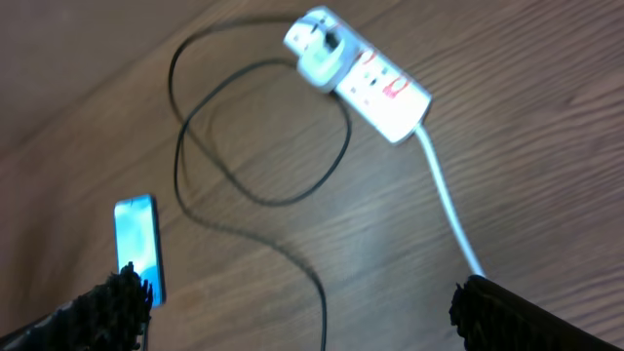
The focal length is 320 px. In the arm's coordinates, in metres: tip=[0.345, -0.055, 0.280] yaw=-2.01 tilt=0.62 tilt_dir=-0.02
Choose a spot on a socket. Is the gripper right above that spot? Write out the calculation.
Socket: pixel (375, 83)
Spot straight below the gripper: (379, 234)
Offset right in the image ≈ 0.001 m
Offset up in the image ≈ 0.176 m
Image right, in the arm's axes = (cos(yaw), sin(yaw)) = (cos(-2.01), sin(-2.01)) = (-0.425, -0.905)
Image up, in the arm's axes = (-sin(yaw), cos(yaw)) = (0.905, -0.425)
Move = offset right · image right + offset up · image up = 0.001 · (-0.425, -0.905) + 0.176 · (0.905, -0.425) = (0.159, -0.076) m
Goal = tip + move = (0.345, -0.055) + (0.159, -0.076) = (0.504, -0.131) m
Distance to move = √(0.159² + (-0.076)²) = 0.176 m
Lined up (within 0.02 m)? 0.176 ≥ 0.02, so no
